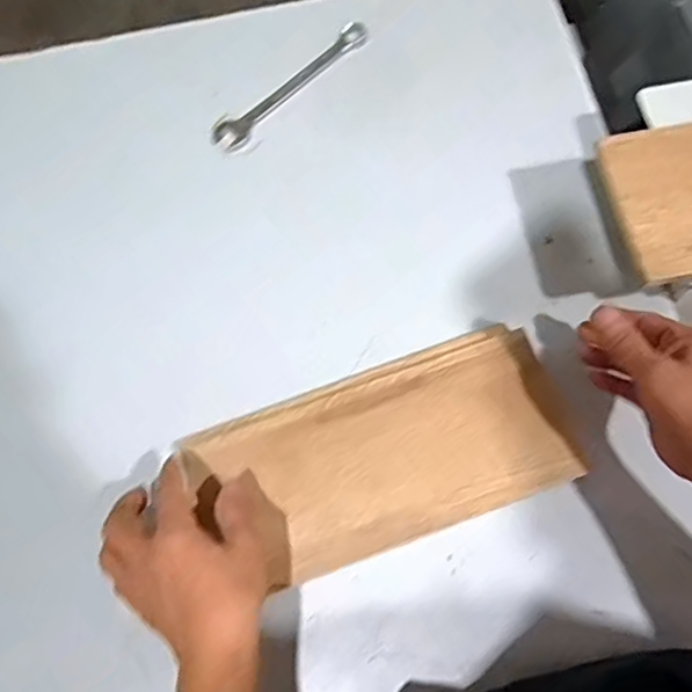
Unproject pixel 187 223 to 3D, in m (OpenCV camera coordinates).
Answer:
(-0.180, -0.140, 0.757)

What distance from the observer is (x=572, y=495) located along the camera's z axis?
524mm

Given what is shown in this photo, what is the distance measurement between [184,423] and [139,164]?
29.0cm

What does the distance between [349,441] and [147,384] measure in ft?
0.964

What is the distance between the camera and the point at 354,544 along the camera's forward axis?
1.659 ft

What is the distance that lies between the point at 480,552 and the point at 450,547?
24mm

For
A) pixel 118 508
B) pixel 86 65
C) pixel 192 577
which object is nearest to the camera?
pixel 192 577

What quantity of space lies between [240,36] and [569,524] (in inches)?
23.79

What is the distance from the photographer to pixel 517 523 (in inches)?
20.81

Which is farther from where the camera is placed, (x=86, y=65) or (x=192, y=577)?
(x=86, y=65)

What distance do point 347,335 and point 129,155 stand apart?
314 millimetres

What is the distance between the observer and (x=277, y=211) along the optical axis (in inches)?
30.60

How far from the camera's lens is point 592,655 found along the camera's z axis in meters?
0.505

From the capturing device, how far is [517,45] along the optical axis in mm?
659

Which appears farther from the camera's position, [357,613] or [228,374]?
[228,374]

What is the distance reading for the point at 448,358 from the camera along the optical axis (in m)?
0.548

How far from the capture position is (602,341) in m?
0.440

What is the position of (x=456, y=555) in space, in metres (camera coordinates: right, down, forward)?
(0.089, 0.168, 0.526)

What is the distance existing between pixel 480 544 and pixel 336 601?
0.122 metres

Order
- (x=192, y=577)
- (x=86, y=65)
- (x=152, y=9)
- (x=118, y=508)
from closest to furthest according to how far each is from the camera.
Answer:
(x=192, y=577)
(x=118, y=508)
(x=86, y=65)
(x=152, y=9)

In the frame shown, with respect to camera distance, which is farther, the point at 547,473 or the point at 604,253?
the point at 604,253

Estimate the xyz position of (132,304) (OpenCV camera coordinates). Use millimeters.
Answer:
(-232, -46, 734)

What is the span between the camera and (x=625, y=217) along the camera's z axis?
49.3 centimetres
